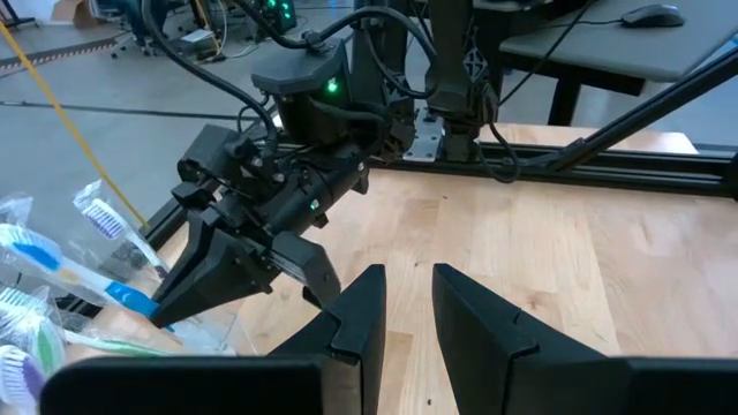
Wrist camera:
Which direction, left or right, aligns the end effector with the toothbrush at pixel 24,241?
Left
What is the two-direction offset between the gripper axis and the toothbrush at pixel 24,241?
7.1 inches left and 0.8 inches down
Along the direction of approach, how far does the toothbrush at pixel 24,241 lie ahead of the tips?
2.7 inches
